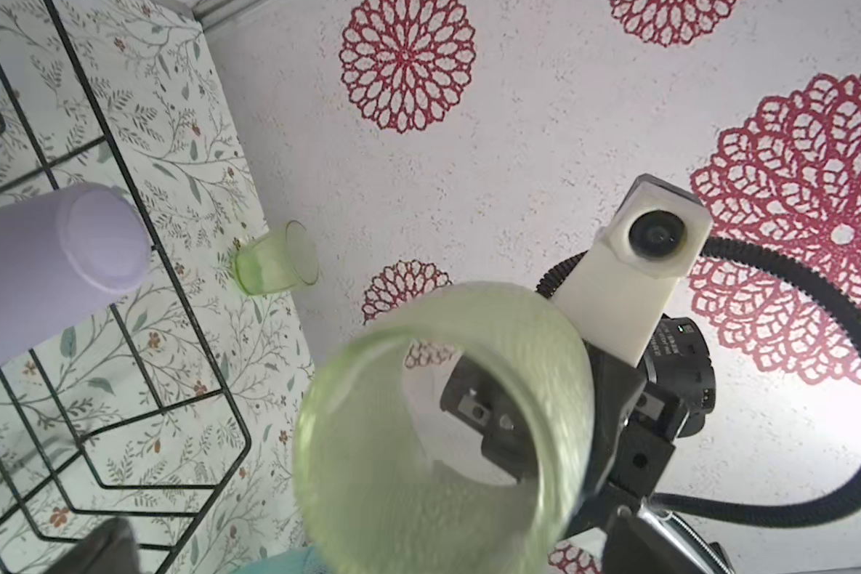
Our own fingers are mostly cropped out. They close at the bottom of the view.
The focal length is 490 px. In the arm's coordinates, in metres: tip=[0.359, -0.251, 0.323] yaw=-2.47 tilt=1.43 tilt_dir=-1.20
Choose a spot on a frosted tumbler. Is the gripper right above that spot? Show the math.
Frosted tumbler: pixel (0, 278)
Where the gripper would land: left of the picture
Gap right in the picture: about -0.009 m, after correcting for the viewing angle (in raw pixels, the point is right of the landing spot)
Gap up in the picture: about 0.141 m
Picture right, in the arm's axes = (cos(yaw), sin(yaw)) = (cos(-2.47), sin(-2.47)) = (-0.783, -0.622)
Picture up, in the arm's axes = (-sin(yaw), cos(yaw)) = (0.622, -0.783)
Move = gap right * picture right + gap up * picture up = -0.009 * (-0.783, -0.622) + 0.141 * (0.622, -0.783) = (0.095, -0.105) m
New position = tip + move = (0.359, -0.251) + (0.095, -0.105) = (0.454, -0.356) m
Length of the move = sqrt(0.095^2 + (-0.105)^2) = 0.142 m
Lined up (within 0.02 m)? 0.142 >= 0.02, so no
